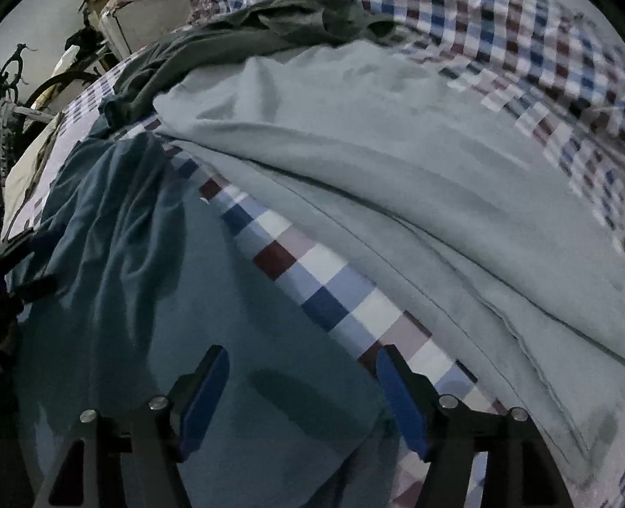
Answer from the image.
- How far back from the lens is the checked bed cover at 318,282? Roughly is fine.
- approximately 7 in
- Relative to the camera, is the pale grey-blue garment at 394,174 farther off than point 195,166?
- no
- Can you tell how far point 509,150 is from the camera? Roughly is fine.
- approximately 8 in
- does the camera sit more than 3.9 in from point 476,204
- yes
- Point 248,266 and point 315,172: which of them is farther from the lens?
- point 315,172
- What depth would a depth sensor at the camera report for point 401,484? Roughly is fine.
- approximately 4 in
